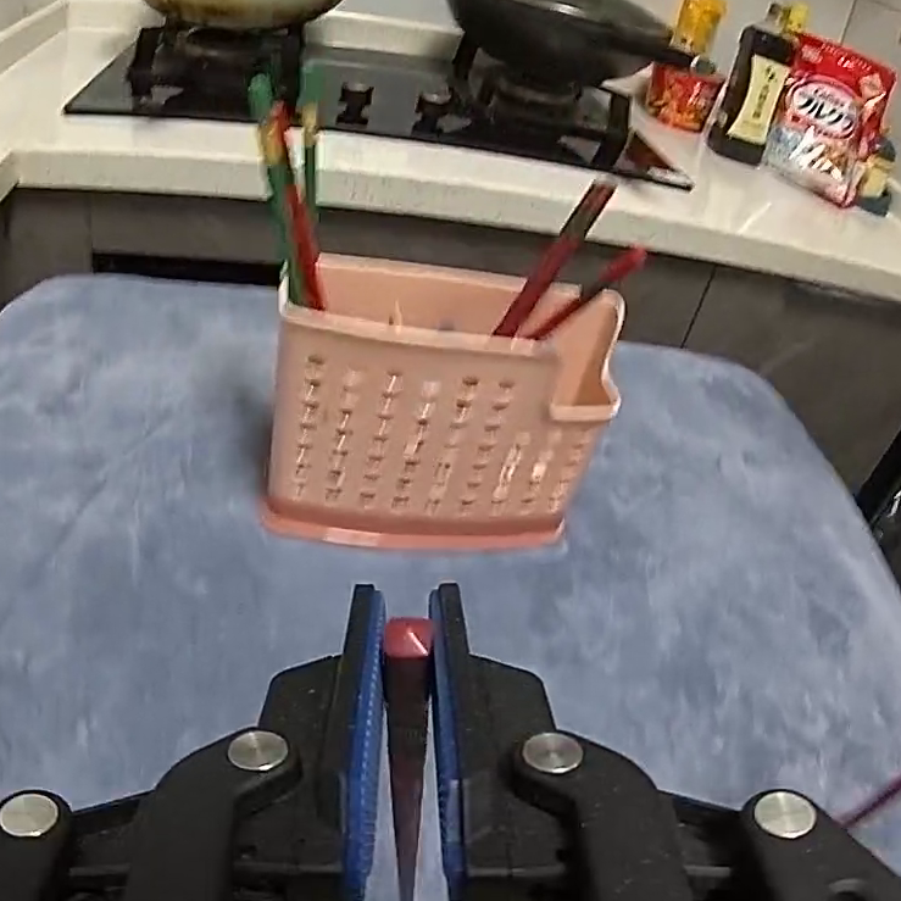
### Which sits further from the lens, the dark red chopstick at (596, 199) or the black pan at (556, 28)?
the black pan

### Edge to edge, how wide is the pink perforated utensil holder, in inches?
roughly 7.0 inches

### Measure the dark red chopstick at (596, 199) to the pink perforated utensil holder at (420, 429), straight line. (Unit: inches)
roughly 6.1 inches

